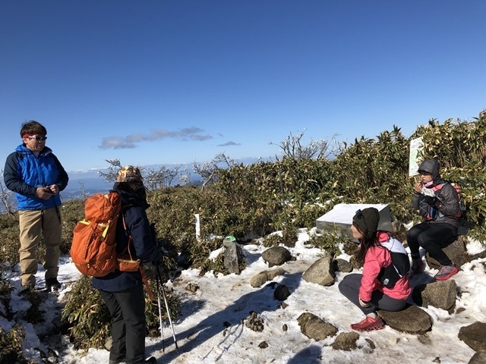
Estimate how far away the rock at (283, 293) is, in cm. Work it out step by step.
Edge pixels: (273, 293), (290, 293)
Actual size ≈ 28.7 cm
Size in the image = 290 - 273 = 17 px
Focal length ≈ 290 px
Distance from the camera = focal length · actual size / size in the image = 290 · 28.7 / 17 = 489.6 cm
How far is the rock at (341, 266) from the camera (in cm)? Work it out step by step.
Edge pixels: (333, 264), (352, 267)
Actual size ≈ 37.7 cm
Size in the image = √((352 - 333)² + (267 - 264)²) = 19 px
Distance from the camera = focal length · actual size / size in the image = 290 · 37.7 / 19 = 575.4 cm
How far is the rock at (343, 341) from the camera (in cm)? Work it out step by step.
Edge pixels: (331, 344), (357, 344)
Actual size ≈ 31.4 cm
Size in the image = 357 - 331 = 26 px
Distance from the camera = focal length · actual size / size in the image = 290 · 31.4 / 26 = 350.2 cm
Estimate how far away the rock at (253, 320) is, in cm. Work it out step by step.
Edge pixels: (254, 311), (254, 331)
Actual size ≈ 28.1 cm
Size in the image = 331 - 311 = 20 px
Distance from the camera = focal length · actual size / size in the image = 290 · 28.1 / 20 = 407.4 cm
